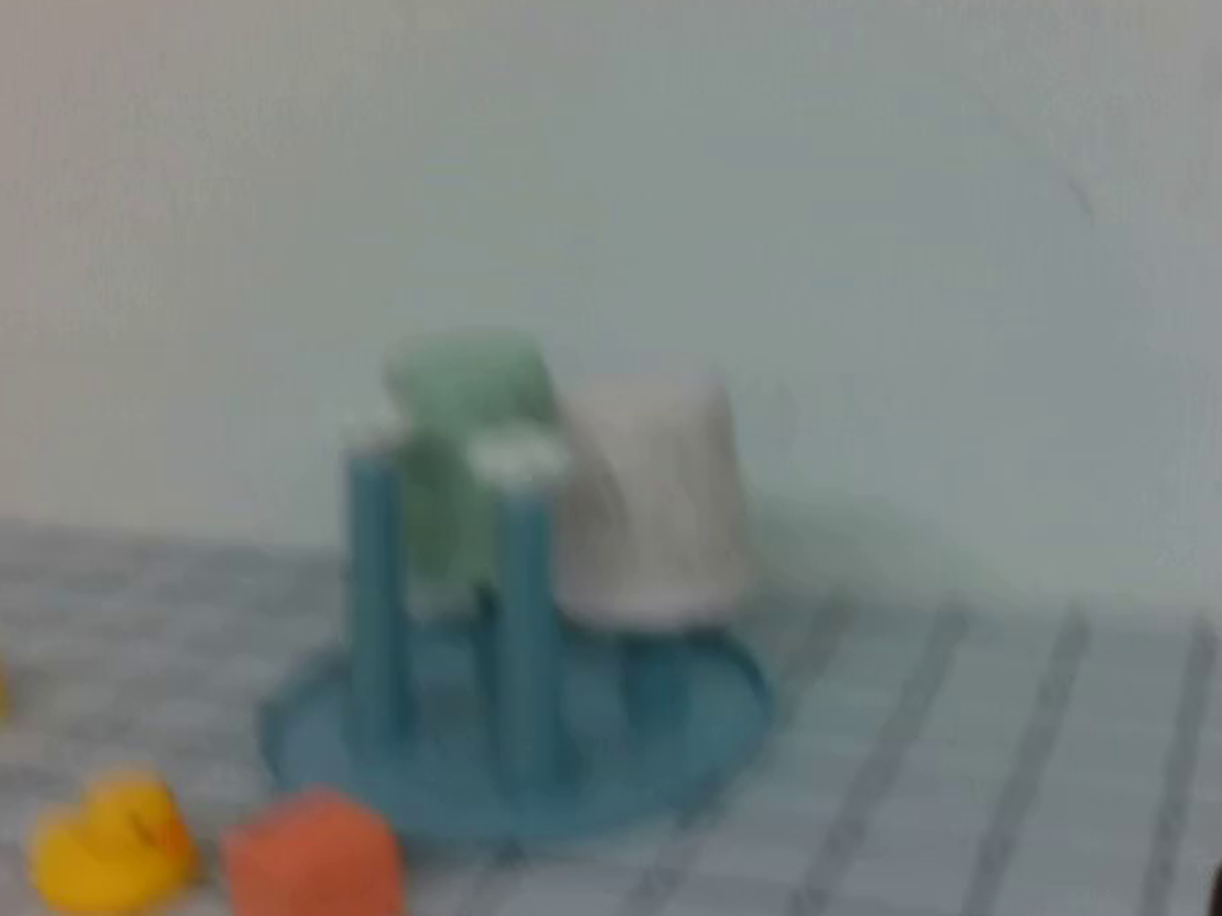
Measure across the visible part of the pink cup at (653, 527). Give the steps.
Actual size ≈ 7.7 cm
Edge pixels: (653, 377), (653, 629)
Size in pixels = 629 − 377 = 252 px
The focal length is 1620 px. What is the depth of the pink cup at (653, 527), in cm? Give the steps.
Depth = focal length × actual size / size in pixels = 1620 × 7.7 / 252 = 49.5 cm
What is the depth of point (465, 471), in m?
0.474
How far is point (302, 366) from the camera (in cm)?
63.3
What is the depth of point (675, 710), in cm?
51.7
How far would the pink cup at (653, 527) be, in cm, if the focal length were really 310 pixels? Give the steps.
Depth = focal length × actual size / size in pixels = 310 × 7.7 / 252 = 9.5 cm
